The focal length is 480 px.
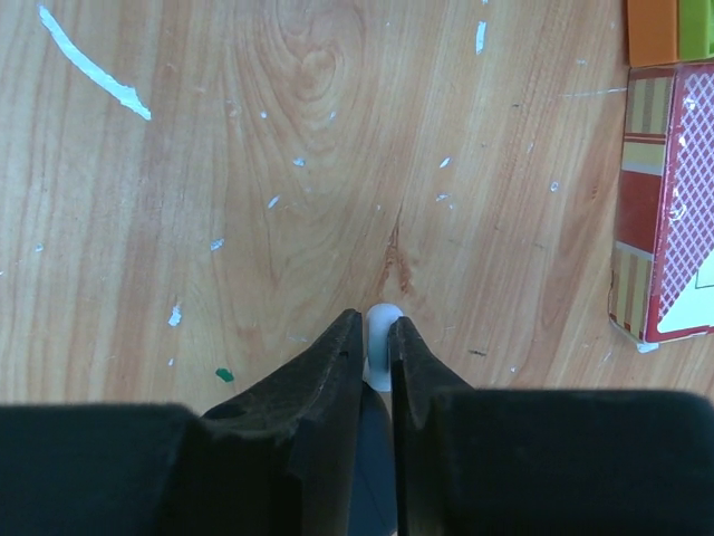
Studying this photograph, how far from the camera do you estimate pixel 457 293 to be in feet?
0.54

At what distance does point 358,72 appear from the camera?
0.14m

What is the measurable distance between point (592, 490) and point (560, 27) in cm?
15.0

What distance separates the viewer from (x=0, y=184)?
0.13 metres

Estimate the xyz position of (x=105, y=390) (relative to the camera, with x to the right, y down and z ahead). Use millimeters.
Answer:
(-78, 38, 155)

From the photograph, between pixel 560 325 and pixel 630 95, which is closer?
pixel 630 95

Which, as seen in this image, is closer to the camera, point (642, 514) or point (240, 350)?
point (642, 514)

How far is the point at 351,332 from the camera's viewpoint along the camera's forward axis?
12.3 centimetres

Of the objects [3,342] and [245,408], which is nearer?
[245,408]

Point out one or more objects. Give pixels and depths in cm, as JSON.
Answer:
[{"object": "worktop", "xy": [203, 201], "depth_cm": 14.2}]

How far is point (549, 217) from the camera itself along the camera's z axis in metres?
0.16

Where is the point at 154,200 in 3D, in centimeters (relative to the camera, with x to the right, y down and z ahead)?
(-5.7, -1.9, 14.0)

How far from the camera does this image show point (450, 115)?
145 mm

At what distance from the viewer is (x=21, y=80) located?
4.98 inches

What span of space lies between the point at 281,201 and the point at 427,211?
0.05 meters

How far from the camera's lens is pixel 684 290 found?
0.15 metres

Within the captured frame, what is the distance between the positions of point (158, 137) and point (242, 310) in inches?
2.19
